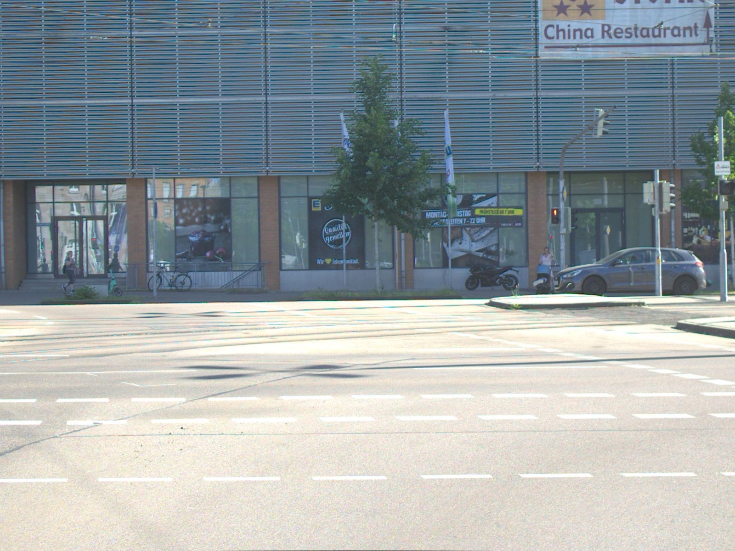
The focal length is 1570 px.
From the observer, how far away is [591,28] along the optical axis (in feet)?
204

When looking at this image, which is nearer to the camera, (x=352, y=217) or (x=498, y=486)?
(x=498, y=486)

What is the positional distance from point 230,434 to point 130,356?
8353 millimetres

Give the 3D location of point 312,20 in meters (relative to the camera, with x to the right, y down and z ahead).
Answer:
(-2.20, -10.05, 62.42)

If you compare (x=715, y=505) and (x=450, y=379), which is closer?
(x=715, y=505)

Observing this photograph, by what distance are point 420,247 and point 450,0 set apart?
32.2 feet

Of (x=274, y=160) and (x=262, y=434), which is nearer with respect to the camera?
(x=262, y=434)

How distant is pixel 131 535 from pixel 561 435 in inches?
197

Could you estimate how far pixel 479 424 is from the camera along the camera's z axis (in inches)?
519

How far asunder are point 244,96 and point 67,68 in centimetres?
718

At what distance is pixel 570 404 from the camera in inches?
577

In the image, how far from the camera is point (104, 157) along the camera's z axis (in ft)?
206

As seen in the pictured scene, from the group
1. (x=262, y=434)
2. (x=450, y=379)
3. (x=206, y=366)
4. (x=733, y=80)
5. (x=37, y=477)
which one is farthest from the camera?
(x=733, y=80)

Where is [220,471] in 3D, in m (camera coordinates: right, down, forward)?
(-0.99, 1.31, 10.56)

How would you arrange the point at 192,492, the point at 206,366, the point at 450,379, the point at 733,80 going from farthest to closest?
the point at 733,80 > the point at 206,366 > the point at 450,379 > the point at 192,492

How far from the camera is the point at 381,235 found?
6315 cm

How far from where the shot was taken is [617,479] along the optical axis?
10.4m

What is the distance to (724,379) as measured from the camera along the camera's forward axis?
17.3m

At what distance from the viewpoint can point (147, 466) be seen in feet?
35.4

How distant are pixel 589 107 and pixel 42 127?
71.6 ft

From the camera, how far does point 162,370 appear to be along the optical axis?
18037mm

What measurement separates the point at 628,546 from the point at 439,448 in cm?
353

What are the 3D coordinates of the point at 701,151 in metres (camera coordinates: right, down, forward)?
(13.15, -4.86, 62.17)
